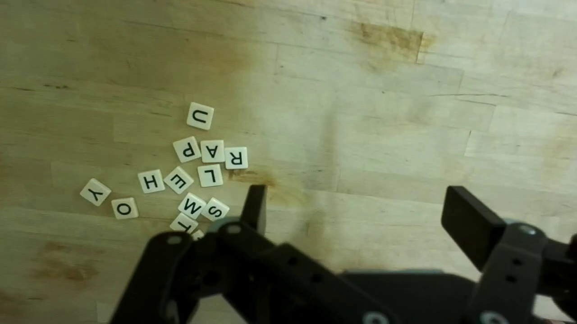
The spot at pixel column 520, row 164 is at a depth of 29.0 cm.
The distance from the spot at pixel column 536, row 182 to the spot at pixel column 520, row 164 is 2.5 cm.
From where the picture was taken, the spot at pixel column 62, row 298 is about 31.6 cm away.
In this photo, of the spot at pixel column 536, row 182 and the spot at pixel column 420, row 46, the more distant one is the spot at pixel column 536, row 182.
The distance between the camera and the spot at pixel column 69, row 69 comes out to 25.3 cm.
